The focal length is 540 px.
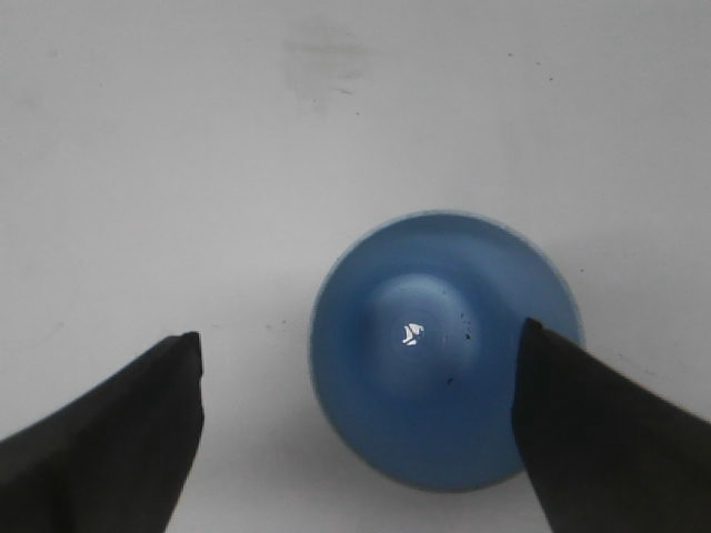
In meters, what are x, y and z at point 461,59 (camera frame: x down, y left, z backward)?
(-0.083, -0.048, -0.248)

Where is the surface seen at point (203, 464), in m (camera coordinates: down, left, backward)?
(0.090, 0.062, -0.222)

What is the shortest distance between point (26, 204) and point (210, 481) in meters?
0.141

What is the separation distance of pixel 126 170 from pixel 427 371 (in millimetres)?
156

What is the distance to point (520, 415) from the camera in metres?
0.110

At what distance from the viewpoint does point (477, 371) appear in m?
0.218

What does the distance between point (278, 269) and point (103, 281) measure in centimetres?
7.4

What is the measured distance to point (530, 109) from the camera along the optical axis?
0.800 feet

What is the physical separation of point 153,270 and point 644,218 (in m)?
0.212

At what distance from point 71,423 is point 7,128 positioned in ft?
0.714

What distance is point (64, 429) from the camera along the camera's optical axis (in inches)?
2.84

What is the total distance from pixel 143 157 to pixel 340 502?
6.60 inches

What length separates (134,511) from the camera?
8.2cm

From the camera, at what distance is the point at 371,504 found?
0.726 ft

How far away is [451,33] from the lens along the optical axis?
0.818 feet

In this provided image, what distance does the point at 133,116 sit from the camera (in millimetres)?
243

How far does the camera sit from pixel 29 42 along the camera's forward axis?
24.8 centimetres

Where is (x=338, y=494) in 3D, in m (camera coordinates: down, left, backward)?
(0.102, 0.007, -0.222)
